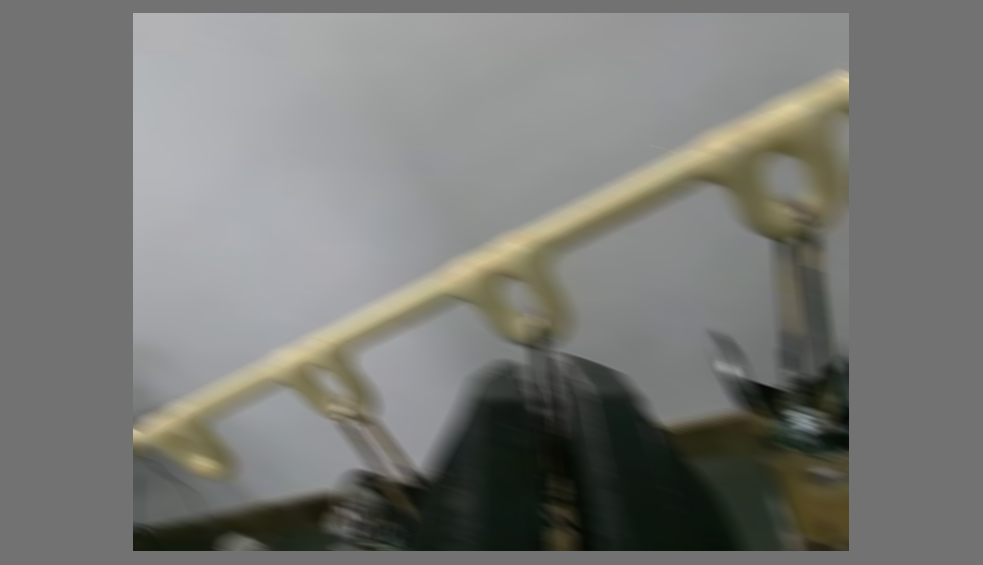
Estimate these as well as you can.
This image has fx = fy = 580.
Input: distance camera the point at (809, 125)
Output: The camera is 10.4cm from the point at (809, 125).
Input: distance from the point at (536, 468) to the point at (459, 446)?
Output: approx 1.1cm
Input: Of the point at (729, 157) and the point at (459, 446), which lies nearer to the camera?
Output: That's the point at (459, 446).
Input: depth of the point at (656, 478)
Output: About 6.8cm from the camera.
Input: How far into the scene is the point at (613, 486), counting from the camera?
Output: It's about 6.6cm away.
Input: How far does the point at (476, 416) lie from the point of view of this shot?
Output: About 7.9cm from the camera.
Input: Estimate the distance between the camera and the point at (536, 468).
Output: It's roughly 7.0cm from the lens.
